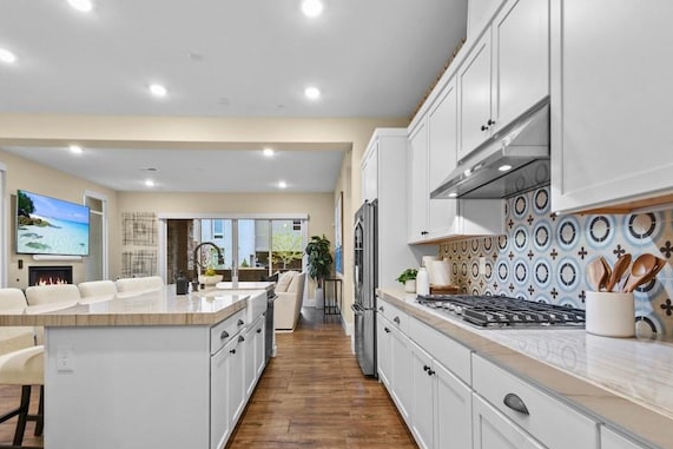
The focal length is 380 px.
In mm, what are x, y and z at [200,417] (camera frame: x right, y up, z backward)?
(-622, -886, -1698)

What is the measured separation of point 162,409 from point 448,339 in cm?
131

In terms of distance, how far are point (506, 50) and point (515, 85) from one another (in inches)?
7.6

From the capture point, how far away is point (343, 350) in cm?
444

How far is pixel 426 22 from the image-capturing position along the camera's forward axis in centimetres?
270

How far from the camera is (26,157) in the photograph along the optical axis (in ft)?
19.2

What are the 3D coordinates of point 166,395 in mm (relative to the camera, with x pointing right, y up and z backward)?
(-772, -778, -1681)

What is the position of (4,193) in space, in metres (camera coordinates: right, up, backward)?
(-4.95, 0.45, -5.48)

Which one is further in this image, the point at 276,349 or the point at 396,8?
the point at 276,349

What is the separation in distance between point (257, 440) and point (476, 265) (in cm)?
185

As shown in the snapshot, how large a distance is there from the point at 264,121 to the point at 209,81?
96 centimetres

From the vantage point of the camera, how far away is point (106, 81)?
3458mm

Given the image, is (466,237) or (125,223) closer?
(466,237)

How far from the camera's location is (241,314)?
7.99 feet

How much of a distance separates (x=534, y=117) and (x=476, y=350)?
0.85m

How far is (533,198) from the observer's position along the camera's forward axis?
2.05 meters

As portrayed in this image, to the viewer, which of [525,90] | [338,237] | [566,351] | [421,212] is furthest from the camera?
[338,237]

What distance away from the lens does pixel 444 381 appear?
161 centimetres

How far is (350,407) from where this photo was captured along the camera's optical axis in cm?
276

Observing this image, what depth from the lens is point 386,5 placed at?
2508mm

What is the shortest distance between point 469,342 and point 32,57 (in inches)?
151

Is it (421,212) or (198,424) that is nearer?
(198,424)

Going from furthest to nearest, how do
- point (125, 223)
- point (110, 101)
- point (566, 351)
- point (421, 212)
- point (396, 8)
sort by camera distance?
point (125, 223) > point (110, 101) > point (421, 212) > point (396, 8) > point (566, 351)
